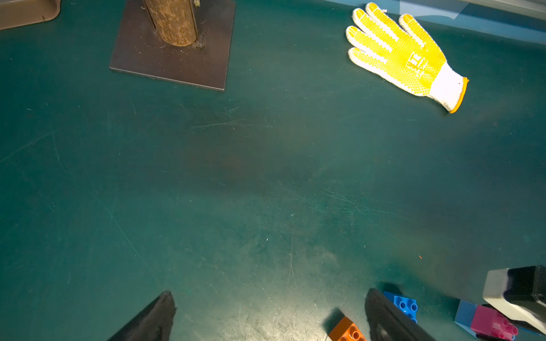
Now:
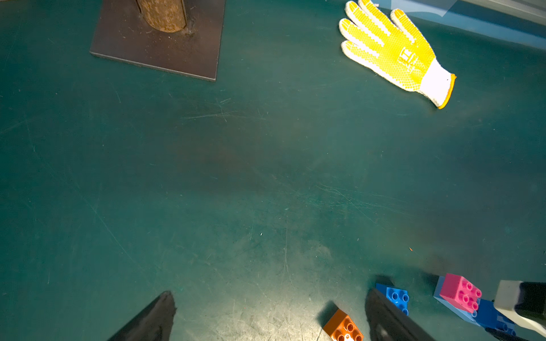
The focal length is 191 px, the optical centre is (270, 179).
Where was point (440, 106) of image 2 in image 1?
[452, 110]
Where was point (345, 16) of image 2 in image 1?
[352, 23]
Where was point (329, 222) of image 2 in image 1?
[335, 229]
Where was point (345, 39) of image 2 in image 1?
[352, 46]
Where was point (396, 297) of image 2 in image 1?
[404, 306]
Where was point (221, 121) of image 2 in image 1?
[229, 129]
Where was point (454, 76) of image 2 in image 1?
[466, 79]
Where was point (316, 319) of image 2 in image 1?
[322, 325]
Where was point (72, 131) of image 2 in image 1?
[92, 141]
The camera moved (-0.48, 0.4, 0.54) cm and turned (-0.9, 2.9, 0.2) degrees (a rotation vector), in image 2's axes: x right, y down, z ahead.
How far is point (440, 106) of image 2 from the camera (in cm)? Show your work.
Same point in image 1: (452, 110)
Lens distortion: small
With the camera's turn undone = (452, 110) rotated by (0.9, -2.9, -0.2) degrees = (435, 109)
Disparity in x = 435 − 440 = -5 px, too small to triangulate
Depth ≈ 32.6 cm
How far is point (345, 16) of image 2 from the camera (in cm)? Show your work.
Same point in image 1: (352, 23)
Lens distortion: small, but non-square pixels can throw off triangulation
Depth ≈ 32.5 cm
